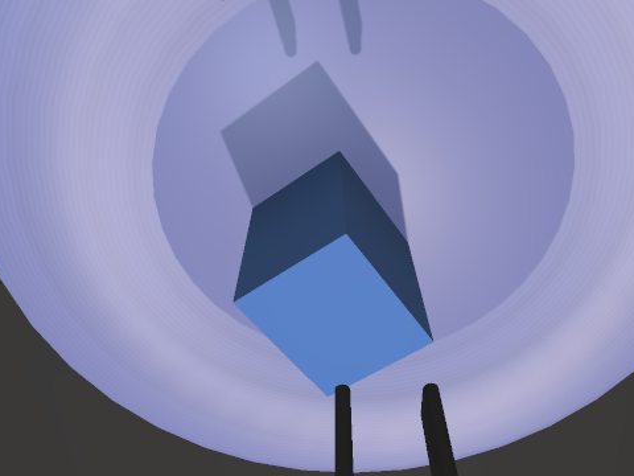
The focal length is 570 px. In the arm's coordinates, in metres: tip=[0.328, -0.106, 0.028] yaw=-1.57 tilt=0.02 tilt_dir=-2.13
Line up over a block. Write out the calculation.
Block: at (332, 278)
Where the gripper would land: (370, 285)
Gap right in the image: about -0.010 m
Gap up in the image: about 0.002 m
Image right, in the arm's axes = (cos(yaw), sin(yaw)) = (cos(-1.57), sin(-1.57)) = (0.001, -1.000)
Image up, in the arm's axes = (-sin(yaw), cos(yaw)) = (1.000, 0.001)
Move = gap right * image right + gap up * image up = -0.010 * (0.001, -1.000) + 0.002 * (1.000, 0.001) = (0.002, 0.010) m
New position = tip + move = (0.328, -0.106) + (0.002, 0.010) = (0.330, -0.096) m
Distance to move = sqrt(0.002^2 + 0.010^2) = 0.010 m
Lined up before moving (within 0.02 m)? 0.010 < 0.02, so yes
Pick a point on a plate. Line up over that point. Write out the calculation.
Plate: at (452, 123)
Where the gripper would land: (370, 285)
Gap right in the image: about 0.032 m
Gap up in the image: about 0.026 m
Image right, in the arm's axes = (cos(yaw), sin(yaw)) = (cos(-1.57), sin(-1.57)) = (0.001, -1.000)
Image up, in the arm's axes = (-sin(yaw), cos(yaw)) = (1.000, 0.001)
Move = gap right * image right + gap up * image up = 0.032 * (0.001, -1.000) + 0.026 * (1.000, 0.001) = (0.026, -0.032) m
New position = tip + move = (0.328, -0.106) + (0.026, -0.032) = (0.354, -0.138) m
Distance to move = sqrt(0.026^2 + (-0.032)^2) = 0.041 m
Lined up before moving (within 0.02 m)? 0.041 >= 0.02, so no
